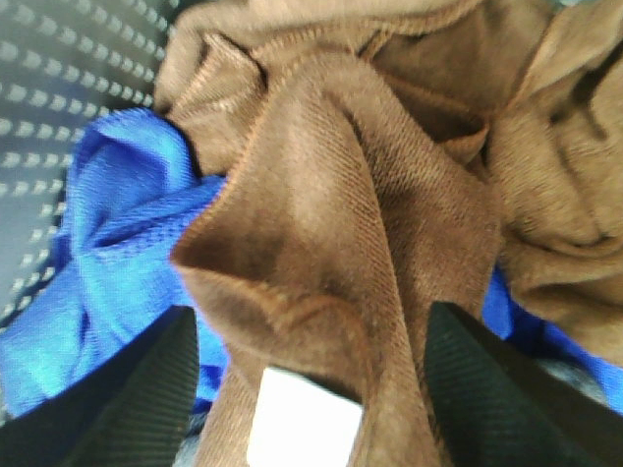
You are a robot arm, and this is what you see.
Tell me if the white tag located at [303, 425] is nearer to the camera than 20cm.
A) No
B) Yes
B
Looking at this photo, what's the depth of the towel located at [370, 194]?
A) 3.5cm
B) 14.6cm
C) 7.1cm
B
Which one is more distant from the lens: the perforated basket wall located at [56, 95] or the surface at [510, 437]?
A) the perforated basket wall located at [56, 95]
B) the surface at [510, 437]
A
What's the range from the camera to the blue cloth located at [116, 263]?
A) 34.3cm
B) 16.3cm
B
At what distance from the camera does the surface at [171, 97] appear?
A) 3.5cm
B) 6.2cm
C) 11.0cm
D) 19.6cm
D
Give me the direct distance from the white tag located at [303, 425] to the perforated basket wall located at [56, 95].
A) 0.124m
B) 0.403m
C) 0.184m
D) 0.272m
A
